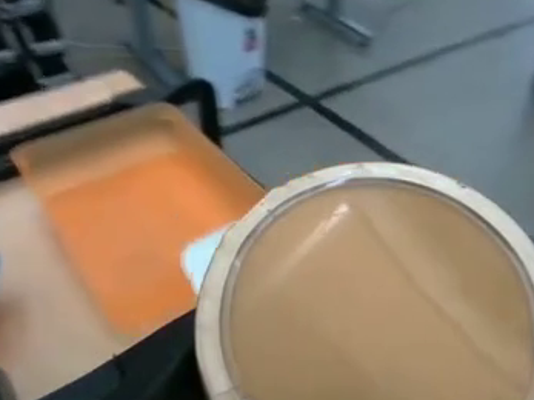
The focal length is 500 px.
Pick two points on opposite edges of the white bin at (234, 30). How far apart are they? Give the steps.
Actual span: about 36.1 cm
Endpoints: (182, 30), (265, 30)
Span in the image = 265 - 182 = 83 px
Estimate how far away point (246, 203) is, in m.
0.542
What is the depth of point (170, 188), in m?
0.598
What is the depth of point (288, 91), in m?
2.509
